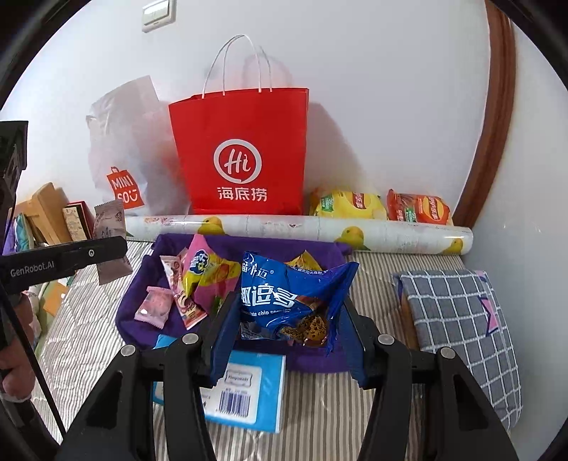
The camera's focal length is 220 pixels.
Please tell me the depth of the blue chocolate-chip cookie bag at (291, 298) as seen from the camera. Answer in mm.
Approx. 101 millimetres
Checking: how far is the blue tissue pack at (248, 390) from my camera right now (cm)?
Approx. 17.9 centimetres
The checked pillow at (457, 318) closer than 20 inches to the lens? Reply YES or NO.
YES
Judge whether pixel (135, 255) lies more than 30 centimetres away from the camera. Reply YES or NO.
YES
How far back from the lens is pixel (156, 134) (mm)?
Approx. 321 millimetres
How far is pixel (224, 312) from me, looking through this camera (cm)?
Approx. 8.9 centimetres
